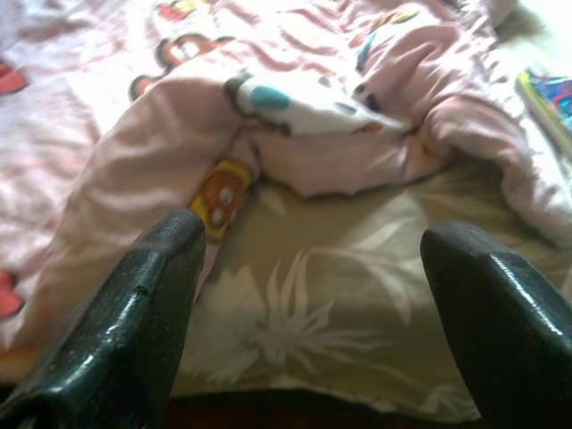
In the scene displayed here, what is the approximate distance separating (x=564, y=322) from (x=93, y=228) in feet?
0.845

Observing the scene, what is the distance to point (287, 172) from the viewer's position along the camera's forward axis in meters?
0.302

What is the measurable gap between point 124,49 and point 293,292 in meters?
0.403

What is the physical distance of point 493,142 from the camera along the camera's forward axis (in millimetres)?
266

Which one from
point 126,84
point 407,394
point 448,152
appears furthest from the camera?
point 126,84

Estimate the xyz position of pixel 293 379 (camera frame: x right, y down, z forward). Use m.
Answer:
(0.008, 0.174, 0.375)

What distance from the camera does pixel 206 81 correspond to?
0.262 m

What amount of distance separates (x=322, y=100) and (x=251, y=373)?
274mm

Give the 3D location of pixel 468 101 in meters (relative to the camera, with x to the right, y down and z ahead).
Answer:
(0.143, -0.089, 0.277)

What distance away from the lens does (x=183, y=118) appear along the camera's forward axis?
0.854ft

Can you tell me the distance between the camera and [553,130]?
1.202 feet

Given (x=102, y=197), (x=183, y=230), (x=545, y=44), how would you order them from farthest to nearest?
(x=545, y=44)
(x=102, y=197)
(x=183, y=230)

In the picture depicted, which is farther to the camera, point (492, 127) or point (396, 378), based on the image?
point (396, 378)

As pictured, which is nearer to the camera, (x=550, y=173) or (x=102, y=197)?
(x=102, y=197)

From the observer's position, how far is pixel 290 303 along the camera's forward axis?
0.969 ft

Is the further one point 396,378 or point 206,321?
point 396,378

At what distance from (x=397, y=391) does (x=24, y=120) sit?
478mm

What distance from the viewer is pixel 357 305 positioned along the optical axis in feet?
0.955

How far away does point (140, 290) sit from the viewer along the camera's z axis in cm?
6.2

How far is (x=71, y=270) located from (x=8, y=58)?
353 millimetres

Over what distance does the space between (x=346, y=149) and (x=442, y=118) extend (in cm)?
7.9

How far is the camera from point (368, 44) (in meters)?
0.389

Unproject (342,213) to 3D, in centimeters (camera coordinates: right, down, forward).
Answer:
(5.0, -0.1, 31.5)
